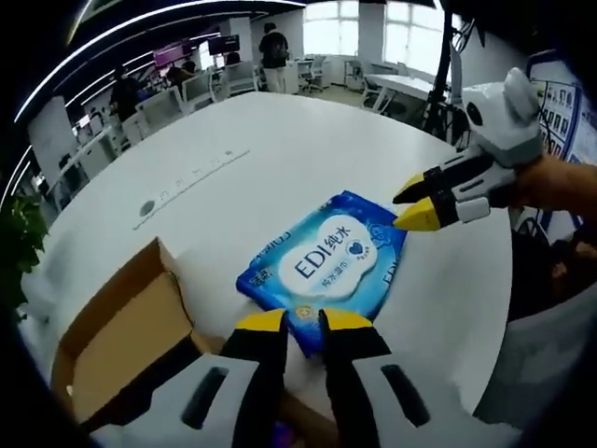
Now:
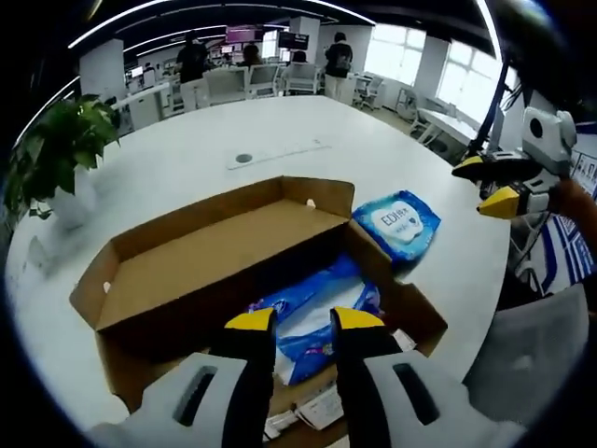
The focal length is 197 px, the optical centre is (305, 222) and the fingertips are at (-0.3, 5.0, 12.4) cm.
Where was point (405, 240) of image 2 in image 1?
[340, 295]
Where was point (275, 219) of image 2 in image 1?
[152, 309]
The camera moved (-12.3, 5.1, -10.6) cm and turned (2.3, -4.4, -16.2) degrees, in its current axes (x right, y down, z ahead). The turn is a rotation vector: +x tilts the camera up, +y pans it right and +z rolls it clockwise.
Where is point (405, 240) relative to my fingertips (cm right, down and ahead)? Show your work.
In image 1: (340, 295)
Lens distortion: small
With the camera's turn undone = (340, 295) rotated by (-2.3, 4.4, 16.2) degrees = (333, 314)
Disparity in y = 314 - 240 = 74 px
Pixels from centre = 314 - 222 = 92 px
Depth = (focal length · move down - pixels from centre · move ahead) / disparity = (197 · 5.1 - 92 · (-10.6)) / 74 = (1004.7 - (-975.2)) / 74 = 1979.9 / 74 = 26.8 cm
Right of the camera ≈ 15.0 cm
Down from the camera ≈ 2.7 cm
From the fingertips = (right, down, depth) - fingertips = (15.0, 2.7, 26.8) - (-0.3, 5.0, 12.4) = (15.3, -2.3, 14.4) cm
Would closing now pinch that exact spot? no
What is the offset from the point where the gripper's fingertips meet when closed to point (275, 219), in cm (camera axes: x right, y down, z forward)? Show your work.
In image 1: (152, 309)
Lens distortion: too large to triangulate
Estimated depth ≈ 23.8 cm
Right of the camera = (x - centre x) · depth / focal length = (275 - 305) · 23.8 / 197 = -3.6 cm
Down from the camera = (y - centre y) · depth / focal length = (219 - 222) · 23.8 / 197 = -0.4 cm
From the fingertips = (right, down, depth) - fingertips = (-3.6, -0.4, 23.8) - (-0.3, 5.0, 12.4) = (-3.3, -5.4, 11.4) cm
Would closing now pinch that exact spot? no
